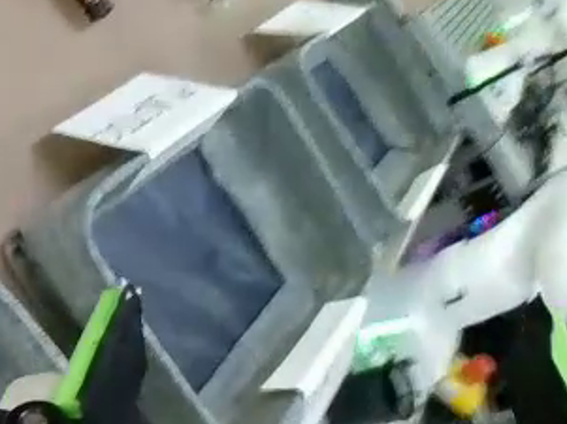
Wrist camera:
Prompt: Is the point at 415,358 or the point at 208,93 the nearer one?
Response: That would be the point at 208,93.

Prompt: Along the viewing direction, how far away is the point at 48,351?
Response: The camera is 35.6 cm from the point at 48,351.

Prompt: The point at 132,130 or the point at 63,247, farther from camera?
Response: The point at 132,130 is the farther one.

Prompt: Looking at this photo, what's the depth of the point at 21,66?
Response: About 53.7 cm.

